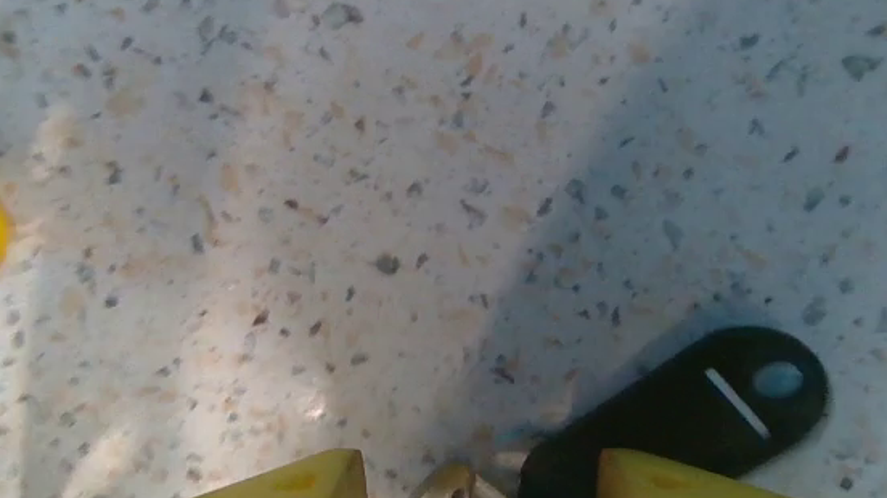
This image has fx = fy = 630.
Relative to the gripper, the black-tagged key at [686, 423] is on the right.
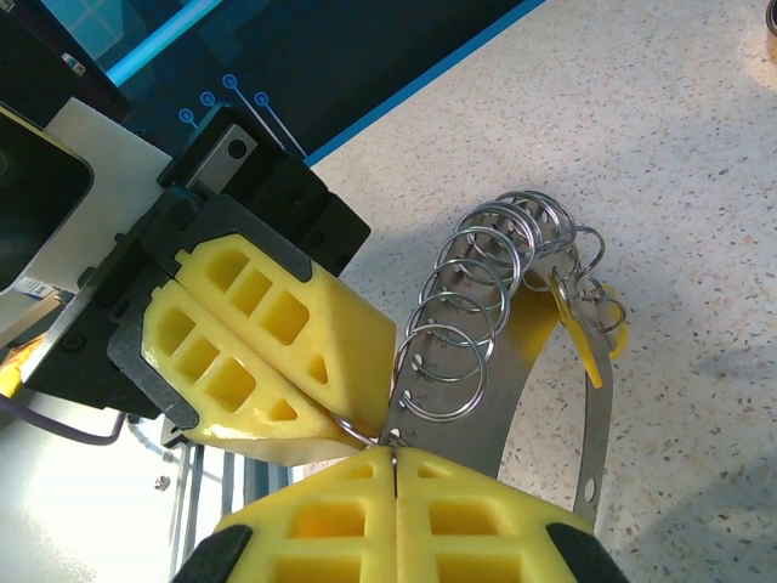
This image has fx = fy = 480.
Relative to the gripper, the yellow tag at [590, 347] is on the right.
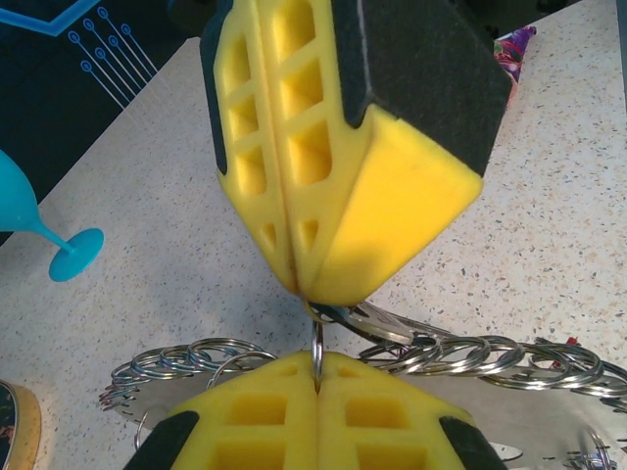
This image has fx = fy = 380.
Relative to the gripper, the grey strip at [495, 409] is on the right.
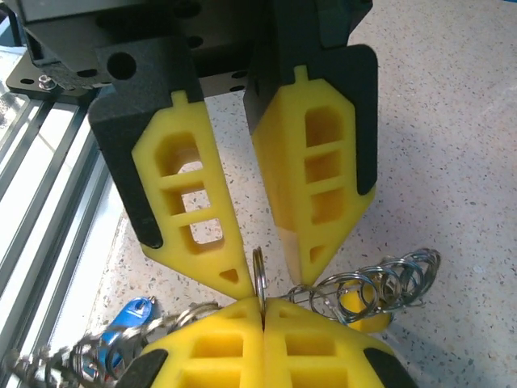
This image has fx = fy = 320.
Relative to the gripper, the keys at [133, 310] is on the left.
